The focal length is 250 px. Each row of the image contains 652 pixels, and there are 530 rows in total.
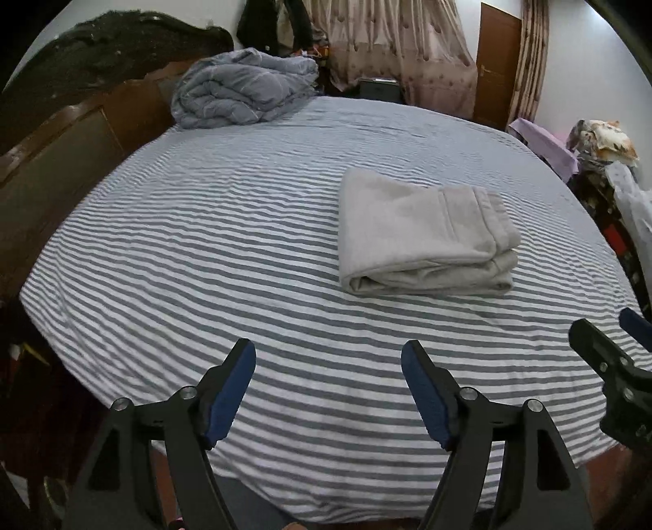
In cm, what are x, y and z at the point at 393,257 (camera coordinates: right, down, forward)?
(7.4, -2.0, 27.3)

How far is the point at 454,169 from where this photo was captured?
553 mm

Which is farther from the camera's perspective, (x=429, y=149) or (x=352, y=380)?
(x=429, y=149)

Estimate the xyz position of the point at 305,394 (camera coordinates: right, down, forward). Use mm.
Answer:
(-20, 114, 218)

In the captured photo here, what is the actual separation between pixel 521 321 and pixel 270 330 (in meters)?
0.330

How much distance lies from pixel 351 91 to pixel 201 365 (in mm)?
3392

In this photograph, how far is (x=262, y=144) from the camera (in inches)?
24.22

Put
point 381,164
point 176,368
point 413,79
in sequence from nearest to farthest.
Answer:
point 176,368 < point 381,164 < point 413,79

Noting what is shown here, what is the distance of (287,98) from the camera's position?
2.724ft

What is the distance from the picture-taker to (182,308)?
275 millimetres

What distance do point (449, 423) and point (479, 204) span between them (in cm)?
35.9

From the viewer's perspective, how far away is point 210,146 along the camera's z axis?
63.0 cm

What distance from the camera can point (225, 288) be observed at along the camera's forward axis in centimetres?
29.6

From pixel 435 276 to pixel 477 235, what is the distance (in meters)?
0.093

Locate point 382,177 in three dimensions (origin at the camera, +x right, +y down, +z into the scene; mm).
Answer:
(92, -164, 390)

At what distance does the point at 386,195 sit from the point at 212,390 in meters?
0.367

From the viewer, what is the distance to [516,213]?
0.439 meters

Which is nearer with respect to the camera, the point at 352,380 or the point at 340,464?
the point at 340,464

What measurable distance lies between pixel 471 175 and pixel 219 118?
87.8cm

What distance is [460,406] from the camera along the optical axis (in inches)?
2.69

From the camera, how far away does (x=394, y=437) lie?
19.0 centimetres

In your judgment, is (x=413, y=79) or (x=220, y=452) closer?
(x=220, y=452)

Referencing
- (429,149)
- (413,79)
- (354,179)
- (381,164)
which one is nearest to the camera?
(354,179)
